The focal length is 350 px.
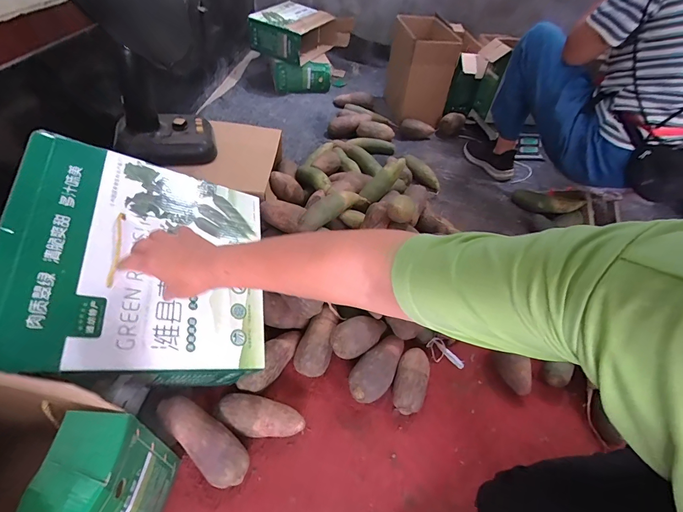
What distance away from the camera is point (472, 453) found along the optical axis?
657mm

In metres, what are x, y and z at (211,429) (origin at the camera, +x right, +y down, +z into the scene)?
(-0.217, 0.290, 0.579)

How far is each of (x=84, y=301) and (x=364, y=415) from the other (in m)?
0.520

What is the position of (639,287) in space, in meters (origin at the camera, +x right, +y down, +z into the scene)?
(0.141, 0.015, 0.164)

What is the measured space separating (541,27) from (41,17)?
1194 millimetres

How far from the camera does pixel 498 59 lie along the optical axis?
1.252 metres

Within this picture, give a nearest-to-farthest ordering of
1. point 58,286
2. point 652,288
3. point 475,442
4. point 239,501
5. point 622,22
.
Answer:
point 652,288 < point 58,286 < point 239,501 < point 475,442 < point 622,22

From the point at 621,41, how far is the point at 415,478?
110.5cm

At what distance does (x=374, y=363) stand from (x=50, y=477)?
491 mm

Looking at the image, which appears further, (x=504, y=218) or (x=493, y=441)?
(x=504, y=218)

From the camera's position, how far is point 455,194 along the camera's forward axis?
3.961 feet

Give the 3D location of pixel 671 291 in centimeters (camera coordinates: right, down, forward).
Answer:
(14.9, 1.6, 15.7)

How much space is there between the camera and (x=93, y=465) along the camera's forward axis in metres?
0.369

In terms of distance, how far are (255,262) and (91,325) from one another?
262mm

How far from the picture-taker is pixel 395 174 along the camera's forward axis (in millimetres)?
985

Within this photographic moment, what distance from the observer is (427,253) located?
0.888 feet

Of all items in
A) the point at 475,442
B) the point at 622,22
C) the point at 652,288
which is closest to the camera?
the point at 652,288

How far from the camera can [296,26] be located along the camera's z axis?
148.2cm

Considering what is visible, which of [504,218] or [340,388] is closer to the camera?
[340,388]

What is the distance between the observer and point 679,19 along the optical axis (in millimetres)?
728

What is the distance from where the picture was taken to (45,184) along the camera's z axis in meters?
0.487

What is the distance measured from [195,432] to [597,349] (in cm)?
58.7
